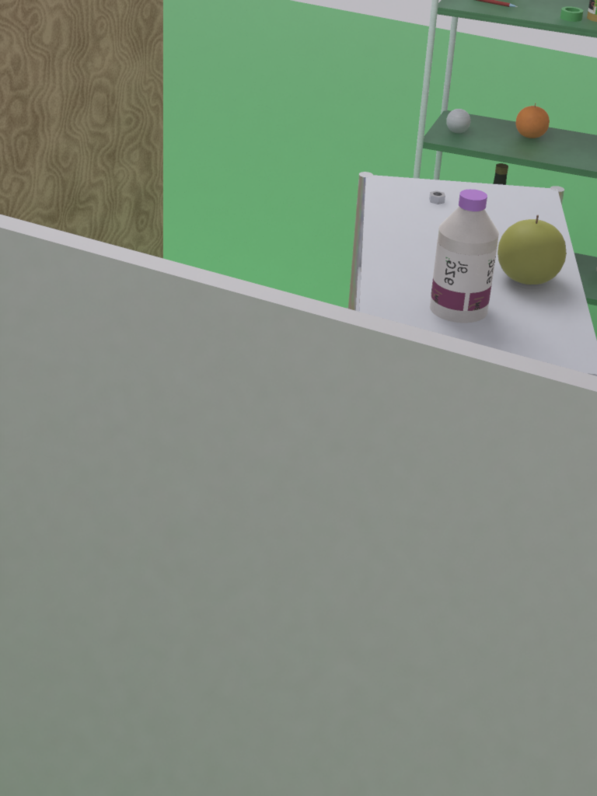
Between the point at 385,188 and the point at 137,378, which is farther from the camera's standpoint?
the point at 385,188

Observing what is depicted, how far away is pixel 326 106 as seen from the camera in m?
5.164

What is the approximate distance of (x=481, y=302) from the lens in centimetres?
149.7

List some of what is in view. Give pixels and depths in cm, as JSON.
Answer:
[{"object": "bottle", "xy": [465, 261], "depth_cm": 146.4}]

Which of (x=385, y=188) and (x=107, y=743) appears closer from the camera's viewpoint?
(x=107, y=743)

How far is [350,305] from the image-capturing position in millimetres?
1954

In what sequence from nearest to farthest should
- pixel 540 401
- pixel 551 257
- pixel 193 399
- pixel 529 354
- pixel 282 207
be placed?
pixel 540 401 → pixel 193 399 → pixel 529 354 → pixel 551 257 → pixel 282 207

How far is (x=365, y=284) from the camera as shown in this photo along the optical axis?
157.2 cm

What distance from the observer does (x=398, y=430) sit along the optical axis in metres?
0.979

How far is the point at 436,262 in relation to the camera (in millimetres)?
1493

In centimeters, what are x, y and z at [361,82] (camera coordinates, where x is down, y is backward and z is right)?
(-127.4, -543.5, 25.5)

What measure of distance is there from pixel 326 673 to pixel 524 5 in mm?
2236

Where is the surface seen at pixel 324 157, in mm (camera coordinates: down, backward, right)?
(-843, -4723, 91)

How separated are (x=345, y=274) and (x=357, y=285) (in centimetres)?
209.4

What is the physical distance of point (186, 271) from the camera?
101.0cm

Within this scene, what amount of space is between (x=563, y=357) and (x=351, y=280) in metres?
0.542

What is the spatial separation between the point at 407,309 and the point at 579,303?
0.205 meters

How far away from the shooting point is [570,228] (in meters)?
4.317
